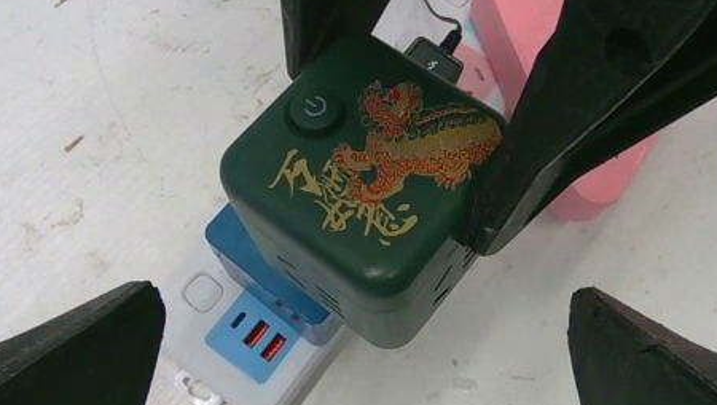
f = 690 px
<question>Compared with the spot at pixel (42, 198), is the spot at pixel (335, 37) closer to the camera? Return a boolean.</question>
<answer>True</answer>
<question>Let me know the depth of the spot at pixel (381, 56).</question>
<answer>Measured from the camera, the spot at pixel (381, 56) is 175 millimetres away.</answer>
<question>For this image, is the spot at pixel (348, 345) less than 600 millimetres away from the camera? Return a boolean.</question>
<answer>True</answer>
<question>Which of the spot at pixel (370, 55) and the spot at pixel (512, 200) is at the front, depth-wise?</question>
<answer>Between the spot at pixel (370, 55) and the spot at pixel (512, 200), the lens is nearest to the spot at pixel (512, 200).</answer>
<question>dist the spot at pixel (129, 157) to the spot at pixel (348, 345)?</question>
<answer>From the spot at pixel (129, 157) to the spot at pixel (348, 345) it is 153 millimetres.</answer>
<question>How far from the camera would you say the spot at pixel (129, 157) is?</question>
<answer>The z-distance from the camera to the spot at pixel (129, 157) is 373 millimetres.</answer>
